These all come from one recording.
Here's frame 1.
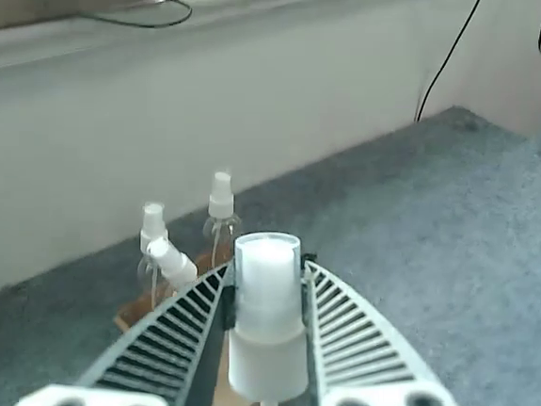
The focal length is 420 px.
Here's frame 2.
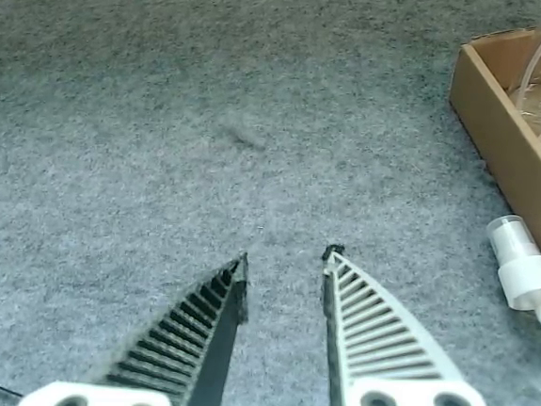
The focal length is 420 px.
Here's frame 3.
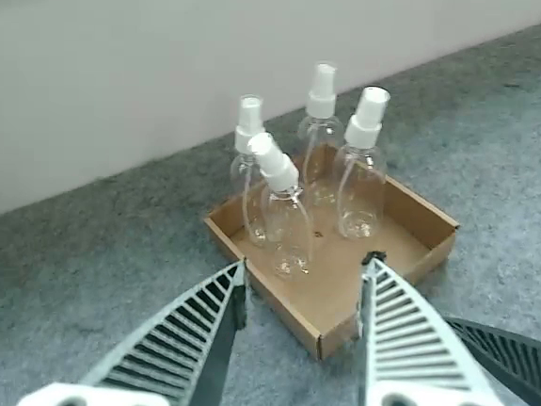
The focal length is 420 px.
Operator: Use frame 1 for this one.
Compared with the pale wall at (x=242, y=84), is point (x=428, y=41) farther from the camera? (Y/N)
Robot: Y
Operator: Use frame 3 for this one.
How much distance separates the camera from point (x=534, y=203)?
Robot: Somewhere near 15.7 inches.
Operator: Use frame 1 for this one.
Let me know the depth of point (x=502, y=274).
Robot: Approximately 17.8 inches.
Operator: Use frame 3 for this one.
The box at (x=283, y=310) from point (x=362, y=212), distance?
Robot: ~4.7 inches
